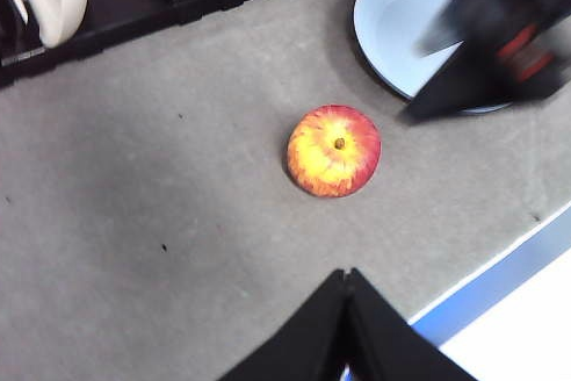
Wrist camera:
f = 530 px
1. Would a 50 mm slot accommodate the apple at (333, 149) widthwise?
No
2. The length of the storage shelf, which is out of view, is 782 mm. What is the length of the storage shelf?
The storage shelf is 782 mm long.
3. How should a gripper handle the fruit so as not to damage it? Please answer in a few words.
Grasp it gently, without squeezing.
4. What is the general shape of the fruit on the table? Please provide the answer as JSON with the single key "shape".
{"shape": "round"}
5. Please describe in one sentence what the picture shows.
The picture shows a red and yellow apple on a grey surface, with part of a pale, round, dish-like object near the top and dark gripper parts at the edges.
